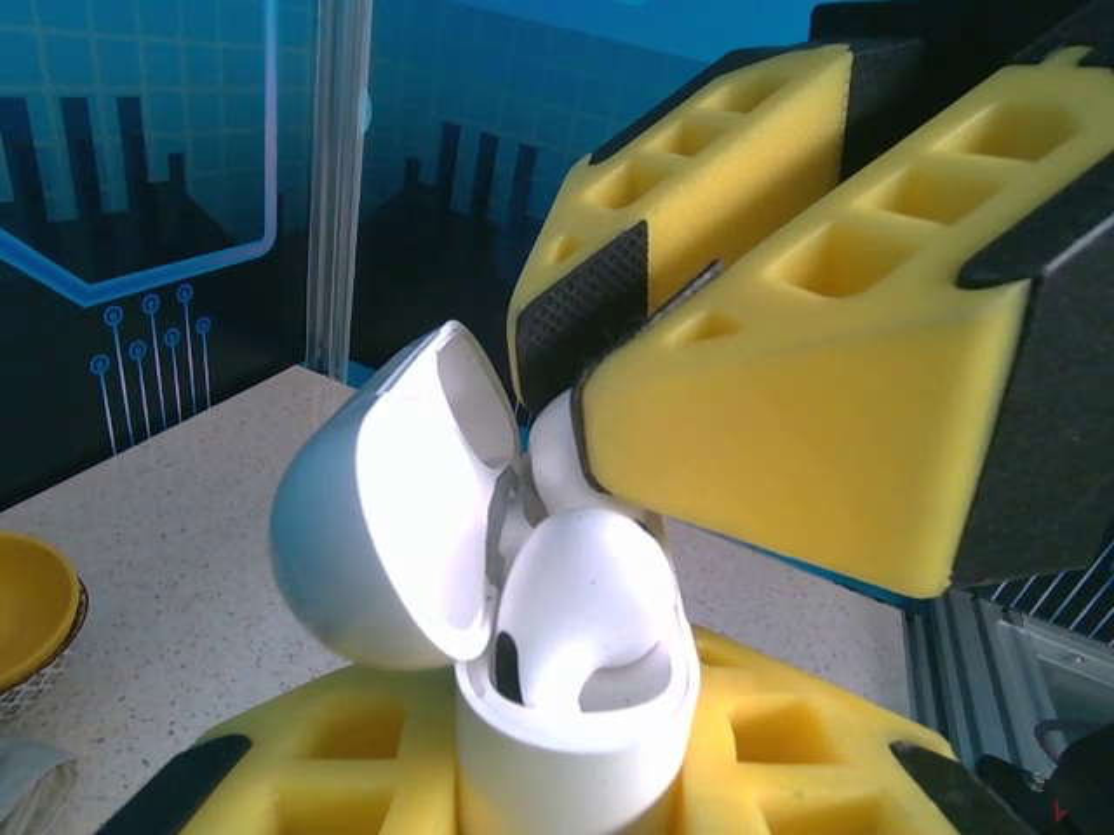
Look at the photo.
Query: Which direction, right or left as seen by the camera, moves the lid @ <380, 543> horizontally farther from the seated white earbud @ <589, 592>?
Result: Left
Query: Tap the lid on its left side, camera view. Does the lid end up closer or farther, relative to the seated white earbud @ <589, 592>?
Result: Closer
